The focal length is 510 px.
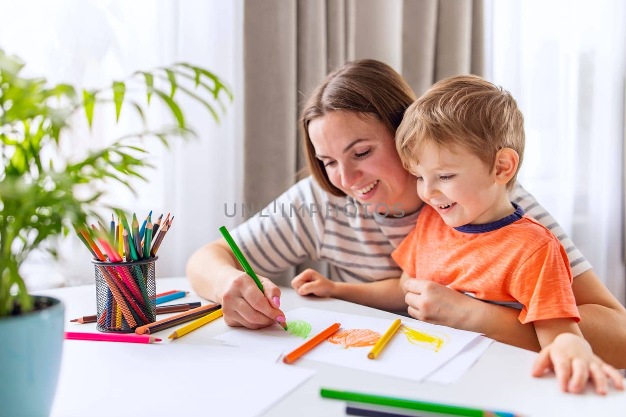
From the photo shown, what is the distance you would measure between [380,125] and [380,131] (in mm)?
13

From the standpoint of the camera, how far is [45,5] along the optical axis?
4.01 ft

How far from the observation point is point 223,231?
0.80m

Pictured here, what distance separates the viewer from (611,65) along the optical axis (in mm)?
2189

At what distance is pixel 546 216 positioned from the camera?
1.05 m

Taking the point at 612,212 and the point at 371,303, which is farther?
the point at 612,212

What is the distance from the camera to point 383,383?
23.8 inches

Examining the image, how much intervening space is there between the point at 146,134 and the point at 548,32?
2.11 meters

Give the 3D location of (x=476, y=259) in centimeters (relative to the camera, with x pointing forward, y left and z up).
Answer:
(94, -30, -10)

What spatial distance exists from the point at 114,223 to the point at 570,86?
2061 millimetres

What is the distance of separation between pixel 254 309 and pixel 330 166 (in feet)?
1.41

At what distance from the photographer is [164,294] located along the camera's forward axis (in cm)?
103

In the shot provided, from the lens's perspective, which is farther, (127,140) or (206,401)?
(127,140)

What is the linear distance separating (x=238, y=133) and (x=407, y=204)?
64 cm

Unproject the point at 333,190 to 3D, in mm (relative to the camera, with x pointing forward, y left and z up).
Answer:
(1227, -50, 43)

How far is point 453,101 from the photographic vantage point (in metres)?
0.92

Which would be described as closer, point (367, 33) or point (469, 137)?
point (469, 137)

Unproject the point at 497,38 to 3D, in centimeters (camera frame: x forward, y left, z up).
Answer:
(210, -76, 71)

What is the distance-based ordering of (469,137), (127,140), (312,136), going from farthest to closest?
(127,140) > (312,136) > (469,137)

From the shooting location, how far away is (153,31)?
1.40 m

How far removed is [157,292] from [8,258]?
0.61 m

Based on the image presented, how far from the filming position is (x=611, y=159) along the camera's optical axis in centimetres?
221

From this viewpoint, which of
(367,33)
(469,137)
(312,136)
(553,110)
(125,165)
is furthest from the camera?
(553,110)
